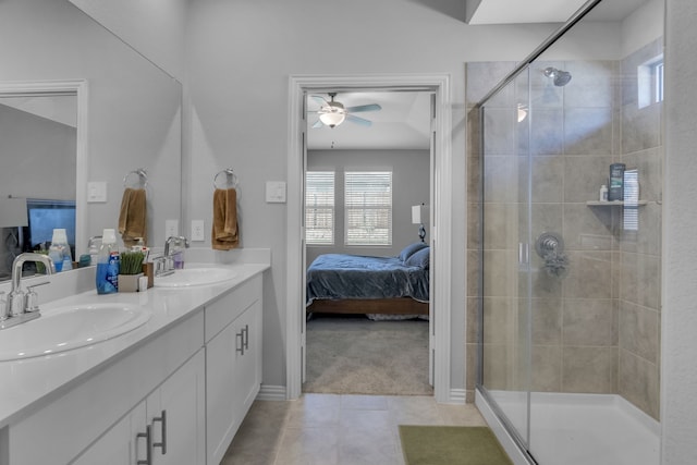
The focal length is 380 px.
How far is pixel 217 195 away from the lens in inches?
91.5

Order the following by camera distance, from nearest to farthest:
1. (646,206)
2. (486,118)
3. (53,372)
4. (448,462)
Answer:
1. (53,372)
2. (646,206)
3. (448,462)
4. (486,118)

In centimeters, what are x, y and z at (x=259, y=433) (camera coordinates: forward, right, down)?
(199, -47, 106)

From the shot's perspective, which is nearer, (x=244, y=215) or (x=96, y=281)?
(x=96, y=281)

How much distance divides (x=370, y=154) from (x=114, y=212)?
5.31 meters

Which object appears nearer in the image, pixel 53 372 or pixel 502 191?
pixel 53 372

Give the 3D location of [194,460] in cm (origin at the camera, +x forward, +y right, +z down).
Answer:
(132, -54, 80)

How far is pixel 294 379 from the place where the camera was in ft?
7.77

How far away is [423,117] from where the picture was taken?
4.89 meters

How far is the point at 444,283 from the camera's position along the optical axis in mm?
2326

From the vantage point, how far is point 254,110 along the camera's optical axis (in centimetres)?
237

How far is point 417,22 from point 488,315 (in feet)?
5.98

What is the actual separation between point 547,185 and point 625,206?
1.13 feet

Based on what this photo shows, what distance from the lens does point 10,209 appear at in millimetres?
1243

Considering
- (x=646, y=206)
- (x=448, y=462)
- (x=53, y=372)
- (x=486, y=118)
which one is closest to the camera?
(x=53, y=372)

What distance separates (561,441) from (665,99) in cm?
138

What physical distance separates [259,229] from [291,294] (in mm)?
457

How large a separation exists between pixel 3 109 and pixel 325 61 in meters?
1.63

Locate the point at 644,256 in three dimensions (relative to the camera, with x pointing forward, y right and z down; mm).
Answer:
(1385, 1086, 88)

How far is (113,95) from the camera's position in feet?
5.75

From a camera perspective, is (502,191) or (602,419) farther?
(502,191)

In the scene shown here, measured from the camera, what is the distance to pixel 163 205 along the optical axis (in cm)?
219

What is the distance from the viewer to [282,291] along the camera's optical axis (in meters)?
2.38
